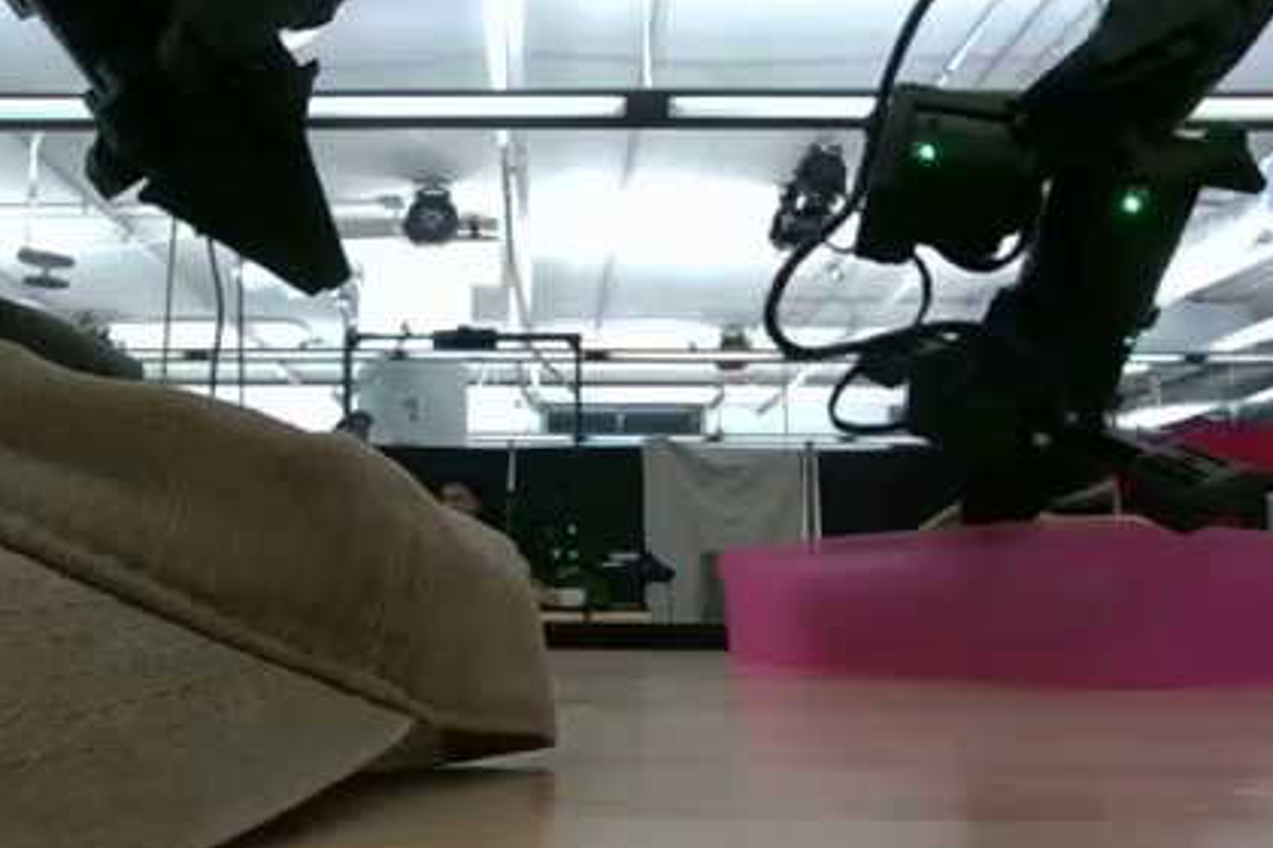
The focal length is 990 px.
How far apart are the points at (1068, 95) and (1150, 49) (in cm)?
3.2
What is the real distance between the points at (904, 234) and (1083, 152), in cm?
7.4
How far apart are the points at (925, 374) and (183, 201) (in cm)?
31.7
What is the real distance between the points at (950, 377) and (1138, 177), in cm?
10.4
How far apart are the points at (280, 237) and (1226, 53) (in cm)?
38.2
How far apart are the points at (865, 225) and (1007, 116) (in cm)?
7.4
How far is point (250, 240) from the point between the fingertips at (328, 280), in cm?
3.4
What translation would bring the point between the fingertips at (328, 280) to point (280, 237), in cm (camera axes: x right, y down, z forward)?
-1.1, -0.8, -3.3
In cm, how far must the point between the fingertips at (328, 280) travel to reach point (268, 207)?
4.5
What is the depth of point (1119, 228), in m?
0.406
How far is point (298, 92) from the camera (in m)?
0.349
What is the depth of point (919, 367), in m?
0.438
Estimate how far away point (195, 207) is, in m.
0.382
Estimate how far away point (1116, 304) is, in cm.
42.1
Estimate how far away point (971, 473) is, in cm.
49.9
